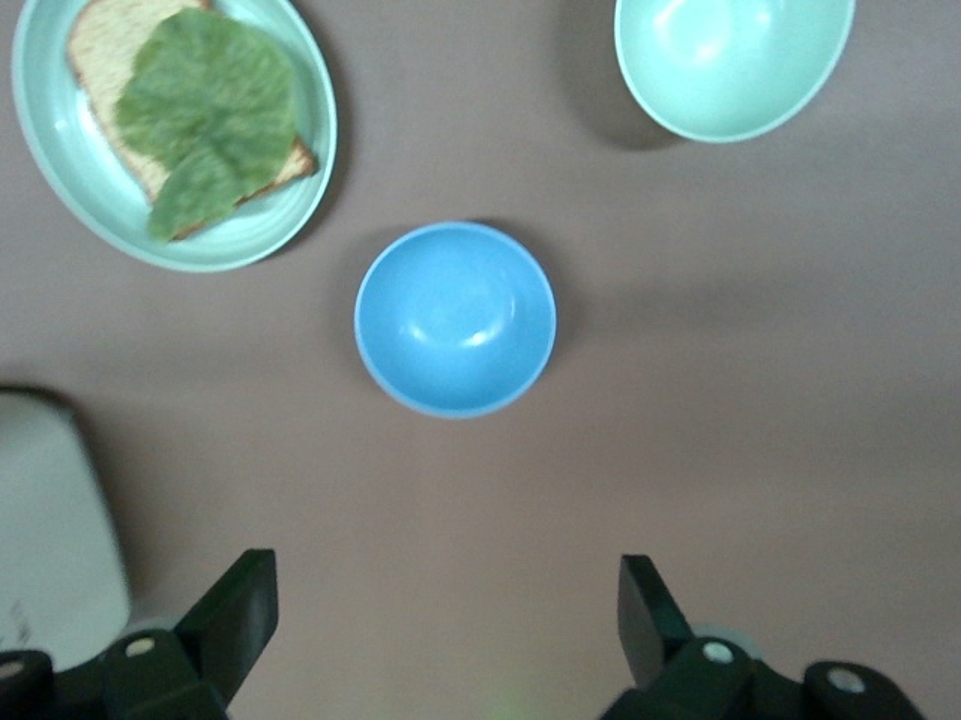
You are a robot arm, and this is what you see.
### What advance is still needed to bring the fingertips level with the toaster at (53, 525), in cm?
Roughly 25.4 centimeters.

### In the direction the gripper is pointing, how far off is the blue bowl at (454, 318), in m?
Roughly 0.278 meters.

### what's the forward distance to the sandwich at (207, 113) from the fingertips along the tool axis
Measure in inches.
Roughly 8.6 inches.

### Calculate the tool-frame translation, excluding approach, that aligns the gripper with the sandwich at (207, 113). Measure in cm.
16.5 centimeters left, 20.4 centimeters up.

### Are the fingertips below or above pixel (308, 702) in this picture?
Above.

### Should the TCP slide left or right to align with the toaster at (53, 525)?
Left.

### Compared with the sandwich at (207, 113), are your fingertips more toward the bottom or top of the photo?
Bottom.

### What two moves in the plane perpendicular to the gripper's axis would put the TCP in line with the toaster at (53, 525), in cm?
30.8 centimeters left, 7.8 centimeters down.

